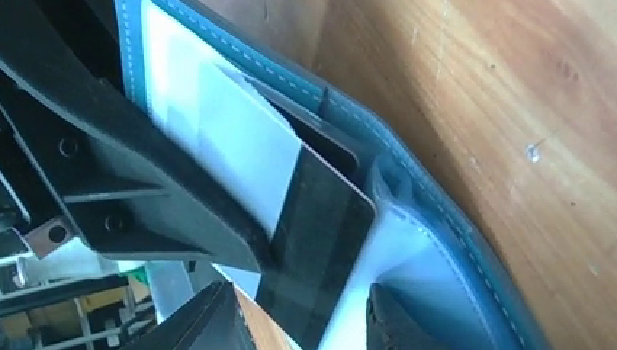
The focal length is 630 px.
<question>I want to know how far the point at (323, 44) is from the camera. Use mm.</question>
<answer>~176 millimeters</answer>
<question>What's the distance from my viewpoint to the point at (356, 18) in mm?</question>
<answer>~154 millimeters</answer>
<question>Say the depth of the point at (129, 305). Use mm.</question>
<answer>~4736 millimeters</answer>
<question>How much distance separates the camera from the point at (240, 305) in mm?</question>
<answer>~360 millimeters</answer>
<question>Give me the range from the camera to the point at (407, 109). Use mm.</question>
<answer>~139 millimeters</answer>
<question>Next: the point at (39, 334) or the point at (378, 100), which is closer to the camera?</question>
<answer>the point at (378, 100)</answer>
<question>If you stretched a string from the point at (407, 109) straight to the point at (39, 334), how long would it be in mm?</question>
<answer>~4969 millimeters</answer>
